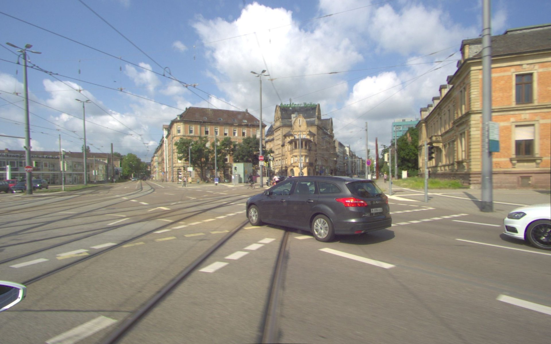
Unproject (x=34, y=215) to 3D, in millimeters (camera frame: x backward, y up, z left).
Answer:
(-11548, -1517, 9899)

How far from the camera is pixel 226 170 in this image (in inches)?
3064

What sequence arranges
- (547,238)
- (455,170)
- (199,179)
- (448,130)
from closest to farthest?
(547,238) < (455,170) < (448,130) < (199,179)

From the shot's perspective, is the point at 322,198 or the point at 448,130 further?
the point at 448,130

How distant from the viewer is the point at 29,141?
2785 centimetres

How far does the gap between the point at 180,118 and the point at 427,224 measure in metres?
72.0

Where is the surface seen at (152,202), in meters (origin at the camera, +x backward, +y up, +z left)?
(-16.59, -1.44, 7.24)

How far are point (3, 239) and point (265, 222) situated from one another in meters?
6.53

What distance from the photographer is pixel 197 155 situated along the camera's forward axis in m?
64.2

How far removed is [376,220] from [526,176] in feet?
82.4

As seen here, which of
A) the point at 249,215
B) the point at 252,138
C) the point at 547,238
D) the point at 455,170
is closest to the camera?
the point at 547,238

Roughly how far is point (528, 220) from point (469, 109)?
893 inches

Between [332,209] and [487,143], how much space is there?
34.3ft

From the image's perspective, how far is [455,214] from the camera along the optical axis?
11553 millimetres

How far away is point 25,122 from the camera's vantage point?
2760cm

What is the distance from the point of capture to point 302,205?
6691 mm

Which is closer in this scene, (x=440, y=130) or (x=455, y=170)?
(x=455, y=170)

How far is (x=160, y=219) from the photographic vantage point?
9868mm

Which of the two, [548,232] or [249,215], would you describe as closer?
[548,232]

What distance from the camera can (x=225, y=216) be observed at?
10.4 m

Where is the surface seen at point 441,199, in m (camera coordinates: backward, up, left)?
(-16.91, -1.29, -9.97)

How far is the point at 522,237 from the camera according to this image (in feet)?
21.1

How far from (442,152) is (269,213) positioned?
39.5 metres
